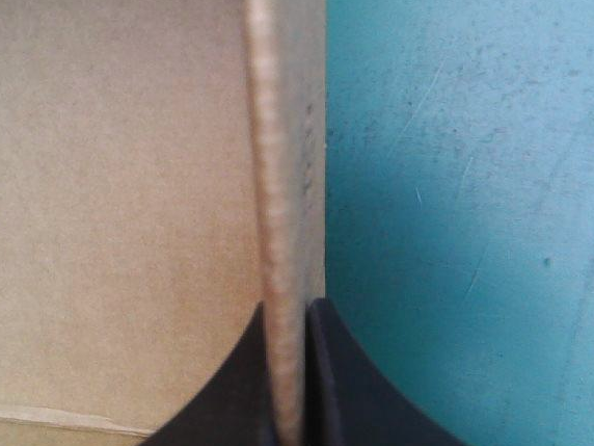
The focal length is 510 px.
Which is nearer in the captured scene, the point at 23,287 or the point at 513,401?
the point at 23,287

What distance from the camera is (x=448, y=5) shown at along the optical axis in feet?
1.006

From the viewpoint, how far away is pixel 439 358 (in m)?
0.299

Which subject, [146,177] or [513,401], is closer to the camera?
[146,177]

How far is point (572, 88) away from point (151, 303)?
0.245 metres

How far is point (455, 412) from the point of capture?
294 mm

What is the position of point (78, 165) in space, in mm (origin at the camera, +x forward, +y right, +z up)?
(179, -77, 20)

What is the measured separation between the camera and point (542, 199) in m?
0.284

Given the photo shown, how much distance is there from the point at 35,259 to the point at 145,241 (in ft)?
0.152

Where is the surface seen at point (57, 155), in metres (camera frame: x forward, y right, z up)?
(0.180, -0.084, 0.024)

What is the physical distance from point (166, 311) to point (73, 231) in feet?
0.148

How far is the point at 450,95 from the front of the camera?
0.304m

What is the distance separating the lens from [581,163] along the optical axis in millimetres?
278

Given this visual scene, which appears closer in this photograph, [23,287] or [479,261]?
[23,287]

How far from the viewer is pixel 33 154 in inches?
7.13

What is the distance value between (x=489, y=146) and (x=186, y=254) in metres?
0.195

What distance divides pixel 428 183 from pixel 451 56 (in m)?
0.077

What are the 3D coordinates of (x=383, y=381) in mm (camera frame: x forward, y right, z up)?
(86, 14, -26)

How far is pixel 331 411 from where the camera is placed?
0.251 ft

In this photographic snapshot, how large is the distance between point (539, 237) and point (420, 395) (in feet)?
0.364

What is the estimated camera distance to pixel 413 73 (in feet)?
1.024
